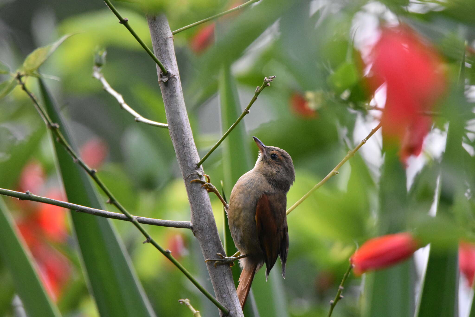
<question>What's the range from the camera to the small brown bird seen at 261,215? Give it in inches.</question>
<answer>21.0 inches</answer>
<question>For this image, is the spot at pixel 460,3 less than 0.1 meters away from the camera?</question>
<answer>no</answer>
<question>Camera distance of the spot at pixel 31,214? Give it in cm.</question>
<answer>70.6 centimeters</answer>
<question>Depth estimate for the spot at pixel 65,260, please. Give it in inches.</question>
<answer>29.0 inches</answer>
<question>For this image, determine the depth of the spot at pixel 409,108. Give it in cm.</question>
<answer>31.0 centimeters</answer>
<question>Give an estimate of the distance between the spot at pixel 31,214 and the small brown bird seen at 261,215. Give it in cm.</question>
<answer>28.5 centimeters</answer>
